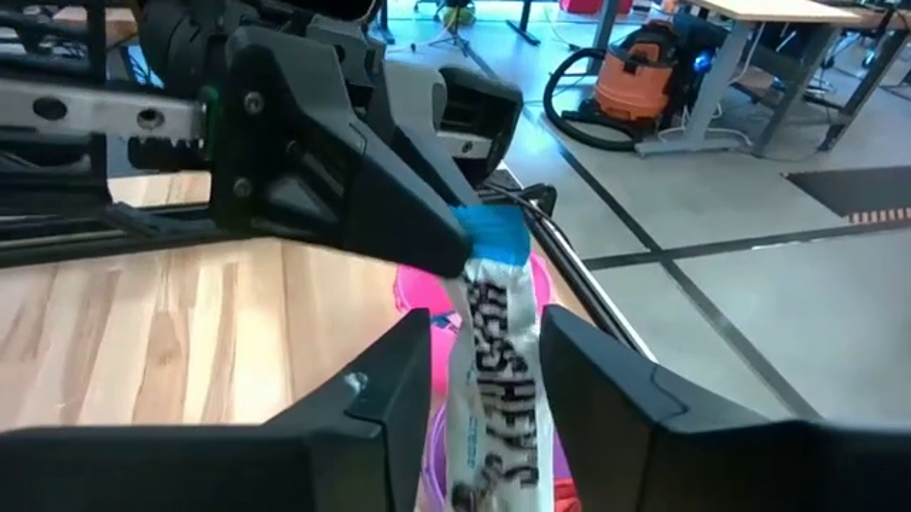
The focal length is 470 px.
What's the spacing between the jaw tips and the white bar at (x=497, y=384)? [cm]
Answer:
The gap is 1.3 cm.
